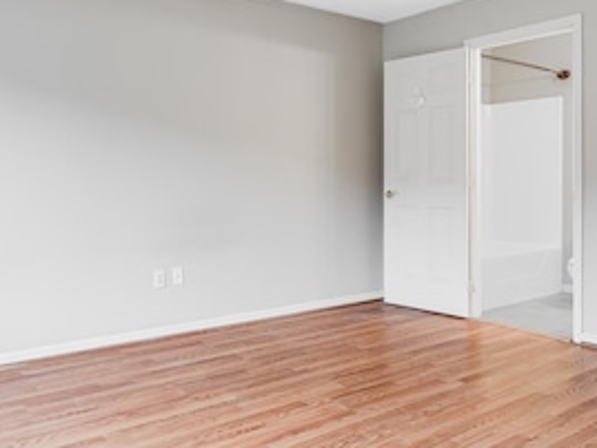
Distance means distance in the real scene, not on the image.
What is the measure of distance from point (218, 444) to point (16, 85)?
2248mm

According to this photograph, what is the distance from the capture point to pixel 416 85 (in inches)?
182

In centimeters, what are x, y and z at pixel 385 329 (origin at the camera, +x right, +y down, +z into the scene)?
(60, 72, 419)

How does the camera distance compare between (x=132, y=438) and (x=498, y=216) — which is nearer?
(x=132, y=438)

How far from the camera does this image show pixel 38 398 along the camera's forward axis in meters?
2.86

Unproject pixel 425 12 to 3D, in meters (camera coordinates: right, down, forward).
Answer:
(1.01, -1.72, 4.64)

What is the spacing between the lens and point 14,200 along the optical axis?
10.7 ft

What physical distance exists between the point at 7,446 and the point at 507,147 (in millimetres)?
5097

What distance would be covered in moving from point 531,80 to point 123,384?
4736 millimetres

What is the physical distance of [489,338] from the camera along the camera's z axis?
397 cm

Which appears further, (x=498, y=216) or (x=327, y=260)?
(x=498, y=216)

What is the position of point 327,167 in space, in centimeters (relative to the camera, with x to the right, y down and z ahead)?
(23, -47, 473)

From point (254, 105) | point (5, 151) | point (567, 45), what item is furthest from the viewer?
point (567, 45)

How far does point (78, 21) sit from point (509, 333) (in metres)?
3.43

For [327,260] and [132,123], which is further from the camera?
[327,260]

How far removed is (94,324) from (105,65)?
62.8 inches

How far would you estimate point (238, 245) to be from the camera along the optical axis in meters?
4.25

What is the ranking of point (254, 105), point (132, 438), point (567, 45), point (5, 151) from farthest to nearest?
1. point (567, 45)
2. point (254, 105)
3. point (5, 151)
4. point (132, 438)

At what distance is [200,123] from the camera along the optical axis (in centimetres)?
399

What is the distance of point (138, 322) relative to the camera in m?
3.79

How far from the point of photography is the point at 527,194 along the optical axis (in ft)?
18.9

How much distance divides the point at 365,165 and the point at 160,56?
199 centimetres

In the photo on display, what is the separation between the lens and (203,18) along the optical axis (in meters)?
3.97
